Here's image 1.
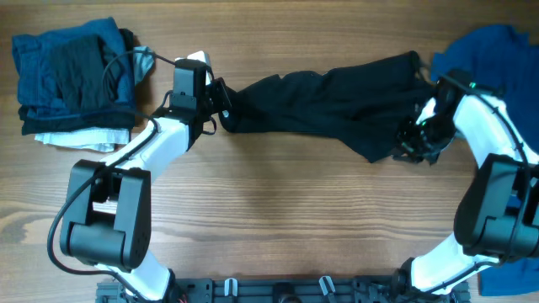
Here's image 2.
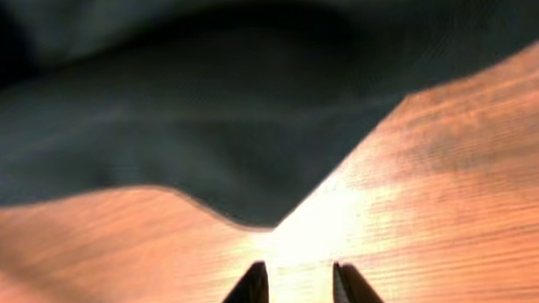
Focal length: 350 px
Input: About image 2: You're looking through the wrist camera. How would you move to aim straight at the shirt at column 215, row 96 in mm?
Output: 32 millimeters to the left, 38 millimeters up
